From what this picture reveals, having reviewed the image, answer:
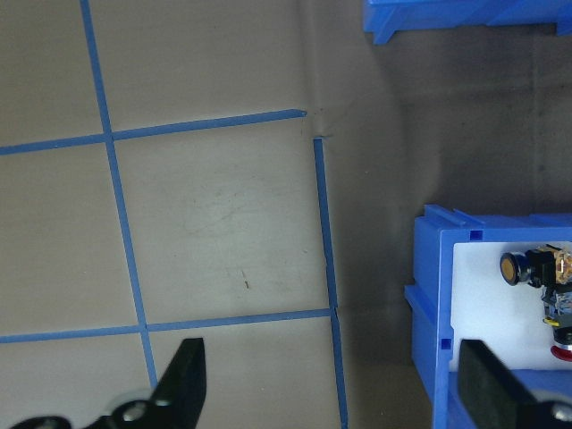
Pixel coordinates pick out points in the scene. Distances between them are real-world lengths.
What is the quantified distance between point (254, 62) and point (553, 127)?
33.5 cm

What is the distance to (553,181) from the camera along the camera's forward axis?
46.0cm

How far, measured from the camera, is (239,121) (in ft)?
1.537

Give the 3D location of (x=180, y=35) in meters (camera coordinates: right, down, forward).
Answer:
(-0.121, -0.198, 0.456)

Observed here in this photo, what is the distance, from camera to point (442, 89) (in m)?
0.450

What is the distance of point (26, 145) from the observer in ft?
1.602

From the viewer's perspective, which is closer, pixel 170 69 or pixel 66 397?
pixel 170 69

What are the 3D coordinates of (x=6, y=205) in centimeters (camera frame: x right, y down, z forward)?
(-34.5, -1.2, 50.3)

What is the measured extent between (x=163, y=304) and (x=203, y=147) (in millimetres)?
202

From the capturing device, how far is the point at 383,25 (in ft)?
1.299

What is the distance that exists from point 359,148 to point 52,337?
45.4 cm

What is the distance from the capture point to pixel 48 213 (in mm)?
502

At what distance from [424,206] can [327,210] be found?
110 millimetres

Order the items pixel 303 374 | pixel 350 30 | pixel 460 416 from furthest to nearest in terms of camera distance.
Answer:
pixel 303 374, pixel 350 30, pixel 460 416

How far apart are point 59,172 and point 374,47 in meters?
0.391

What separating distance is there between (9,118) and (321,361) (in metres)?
0.473

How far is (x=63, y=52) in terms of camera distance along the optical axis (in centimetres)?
46.6

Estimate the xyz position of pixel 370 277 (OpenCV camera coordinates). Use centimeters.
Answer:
(9.6, 7.4, 49.2)

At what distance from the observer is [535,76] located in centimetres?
44.2

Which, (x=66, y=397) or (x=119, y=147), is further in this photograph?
(x=66, y=397)

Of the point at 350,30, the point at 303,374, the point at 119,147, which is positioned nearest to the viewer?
the point at 350,30

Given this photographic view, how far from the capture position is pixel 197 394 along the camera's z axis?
0.132 meters

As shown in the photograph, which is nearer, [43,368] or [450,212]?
[450,212]
